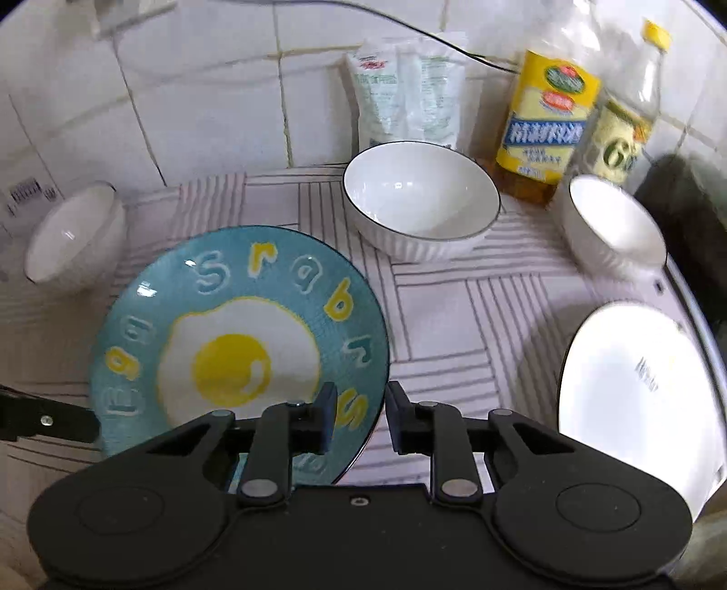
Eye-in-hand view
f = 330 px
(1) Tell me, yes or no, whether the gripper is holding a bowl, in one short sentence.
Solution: No, the gripper is not holding a bowl.
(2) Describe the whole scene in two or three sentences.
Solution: A black gripper reaches over a counter covered with a striped cloth or mat, where a blue plate decorated with a fried egg and letters sits among white bowls and a white plate. Two bottles with yellow labels and a small packet stand at the back, against a white tiled wall.
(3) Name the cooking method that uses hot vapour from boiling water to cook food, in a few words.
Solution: It is called steaming.
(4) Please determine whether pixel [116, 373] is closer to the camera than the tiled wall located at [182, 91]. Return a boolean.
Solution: True
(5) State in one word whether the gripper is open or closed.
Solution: Open
